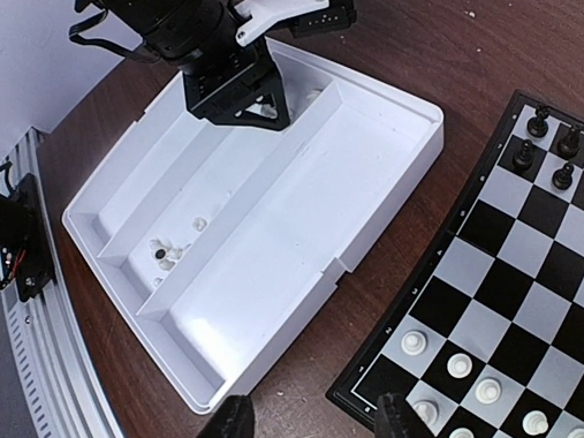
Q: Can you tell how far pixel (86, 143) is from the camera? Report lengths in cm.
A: 47.6
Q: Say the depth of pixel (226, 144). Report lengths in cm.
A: 37.5
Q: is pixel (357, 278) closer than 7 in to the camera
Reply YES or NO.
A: NO.
